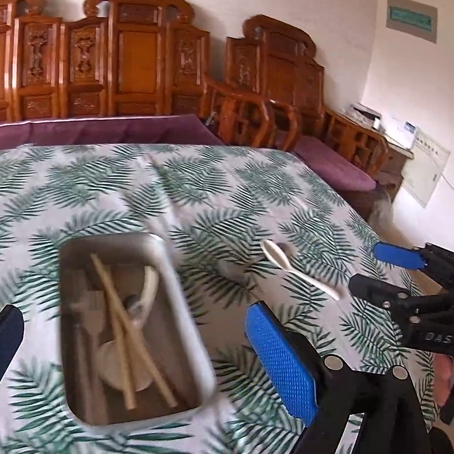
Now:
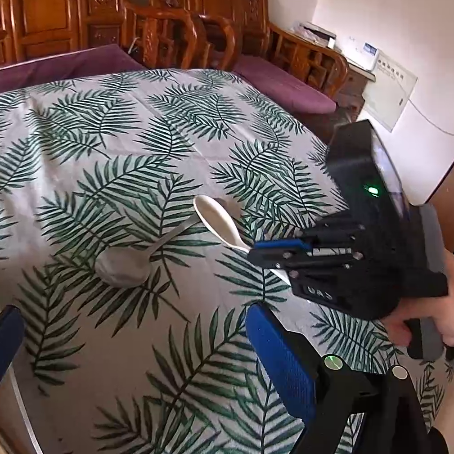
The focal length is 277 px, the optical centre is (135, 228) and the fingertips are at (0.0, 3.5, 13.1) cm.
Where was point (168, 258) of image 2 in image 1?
[254, 272]
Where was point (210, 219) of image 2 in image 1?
[272, 254]
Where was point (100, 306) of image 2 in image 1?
[216, 292]
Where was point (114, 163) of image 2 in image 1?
[217, 212]
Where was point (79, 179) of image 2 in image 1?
[196, 218]
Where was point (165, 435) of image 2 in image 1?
[254, 370]
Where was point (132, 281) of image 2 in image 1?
[236, 279]
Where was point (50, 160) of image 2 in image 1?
[173, 202]
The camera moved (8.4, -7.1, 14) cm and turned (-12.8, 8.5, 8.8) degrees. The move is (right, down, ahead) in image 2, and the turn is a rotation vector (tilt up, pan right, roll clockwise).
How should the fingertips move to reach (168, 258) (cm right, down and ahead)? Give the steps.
Match in image 1: (254, 272)
Lens distortion: large, but it mostly cancels out here
Without the rotation = (254, 272) rotated by (12.8, -8.5, -8.8) degrees = (208, 195)
Disparity in y = 195 − 258 = -63 px
Pixels from centre = 195 − 228 = -33 px
Depth = (focal length × move down − pixels from centre × move ahead) ÷ disparity = (277 × (-7.1) − (-33) × 14) ÷ (-63) = (-1966.7 − (-462)) ÷ (-63) = -1504.7 ÷ (-63) = 23.9 cm
Right of the camera = (x − centre x) × depth ÷ focal length = (168 − 135) × 23.9 ÷ 277 = 2.8 cm
Down from the camera = (y − centre y) × depth ÷ focal length = (258 − 228) × 23.9 ÷ 277 = 2.6 cm
From the fingertips = (right, down, depth) − fingertips = (2.8, 2.6, 23.9) − (0.0, 3.5, 13.1) = (2.8, -0.9, 10.8) cm
Between the fingers? no
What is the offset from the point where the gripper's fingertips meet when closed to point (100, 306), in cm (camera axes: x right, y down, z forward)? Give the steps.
Match in image 1: (216, 292)
Lens distortion: small
Without the rotation = (216, 292) rotated by (12.8, -8.5, -8.8) degrees = (175, 219)
Disparity in y = 219 − 306 = -87 px
Pixels from centre = 219 − 228 = -9 px
Depth = (focal length × move down − pixels from centre × move ahead) ÷ disparity = (277 × (-7.1) − (-9) × 14) ÷ (-87) = (-1966.7 − (-126)) ÷ (-87) = -1840.7 ÷ (-87) = 21.2 cm
Right of the camera ≈ -2.8 cm
Down from the camera ≈ 6.2 cm
From the fingertips = (right, down, depth) − fingertips = (-2.8, 6.2, 21.2) − (0.0, 3.5, 13.1) = (-2.8, 2.7, 8.1) cm
Between the fingers? no
